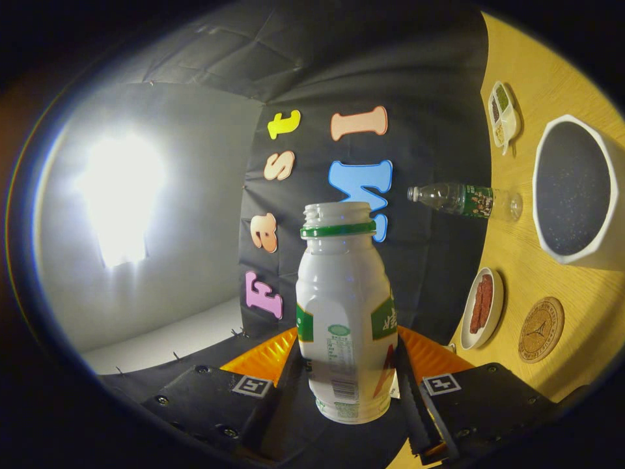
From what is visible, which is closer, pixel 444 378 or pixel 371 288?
pixel 444 378

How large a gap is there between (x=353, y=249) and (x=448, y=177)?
0.73 meters

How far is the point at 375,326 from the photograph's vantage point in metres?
0.09

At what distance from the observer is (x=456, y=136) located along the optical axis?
22.55 inches

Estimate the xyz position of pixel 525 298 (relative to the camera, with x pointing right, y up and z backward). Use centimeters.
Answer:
(26.2, -9.3, -15.5)

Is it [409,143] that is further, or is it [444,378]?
[409,143]

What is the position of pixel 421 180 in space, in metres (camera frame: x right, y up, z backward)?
(0.384, 0.233, -0.678)

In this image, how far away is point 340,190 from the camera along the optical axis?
2.865 ft

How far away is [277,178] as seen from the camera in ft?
3.58

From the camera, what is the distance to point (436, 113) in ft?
1.96

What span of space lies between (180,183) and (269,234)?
741 mm

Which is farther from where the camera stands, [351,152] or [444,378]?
[351,152]

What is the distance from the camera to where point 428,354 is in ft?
0.26

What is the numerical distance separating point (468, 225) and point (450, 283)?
0.803 feet

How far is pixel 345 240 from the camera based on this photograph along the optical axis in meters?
0.09

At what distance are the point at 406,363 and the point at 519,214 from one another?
1.168 feet

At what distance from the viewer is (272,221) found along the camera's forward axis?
3.680ft

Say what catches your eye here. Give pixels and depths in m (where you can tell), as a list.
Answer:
- big white cup [586,195]
- round cork coaster [541,329]
- bright light [117,195]
- black cloth wall [436,98]: 0.578 m
- table [579,312]
- white oval plate [483,307]: 0.285 m
